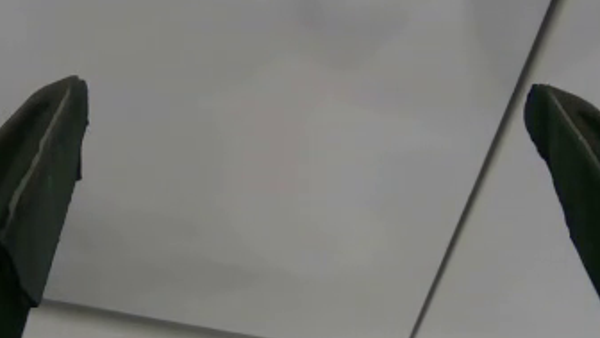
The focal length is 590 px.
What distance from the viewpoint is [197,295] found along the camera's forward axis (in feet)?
1.558

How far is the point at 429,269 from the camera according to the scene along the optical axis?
1.231 feet

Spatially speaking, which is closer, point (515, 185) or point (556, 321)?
point (515, 185)

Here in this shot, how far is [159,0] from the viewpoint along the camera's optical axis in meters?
0.241

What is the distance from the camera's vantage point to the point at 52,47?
0.273 meters

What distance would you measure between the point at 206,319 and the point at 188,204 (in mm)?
175

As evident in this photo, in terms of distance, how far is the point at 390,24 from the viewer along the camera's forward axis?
232 mm

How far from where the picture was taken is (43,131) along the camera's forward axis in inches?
3.93

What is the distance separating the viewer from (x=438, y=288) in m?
0.396

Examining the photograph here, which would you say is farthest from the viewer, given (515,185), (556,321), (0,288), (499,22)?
(556,321)

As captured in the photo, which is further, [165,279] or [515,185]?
[165,279]

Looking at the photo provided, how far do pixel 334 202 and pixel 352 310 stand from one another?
136 millimetres

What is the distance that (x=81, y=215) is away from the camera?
1.326 feet

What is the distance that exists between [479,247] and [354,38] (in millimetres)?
166

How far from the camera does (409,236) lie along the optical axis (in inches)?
13.84

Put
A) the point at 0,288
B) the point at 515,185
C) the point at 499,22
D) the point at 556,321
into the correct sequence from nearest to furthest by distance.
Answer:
the point at 0,288
the point at 499,22
the point at 515,185
the point at 556,321

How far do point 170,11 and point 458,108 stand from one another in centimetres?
13.2

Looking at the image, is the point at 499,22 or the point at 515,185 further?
the point at 515,185

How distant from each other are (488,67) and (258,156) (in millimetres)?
129

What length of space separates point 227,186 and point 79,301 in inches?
10.95

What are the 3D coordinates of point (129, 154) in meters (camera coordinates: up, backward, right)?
(0.009, -0.335, -0.099)

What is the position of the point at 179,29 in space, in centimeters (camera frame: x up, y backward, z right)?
(6.1, -25.1, -5.3)

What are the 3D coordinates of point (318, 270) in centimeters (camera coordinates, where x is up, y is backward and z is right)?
(-6.8, -40.4, 1.2)
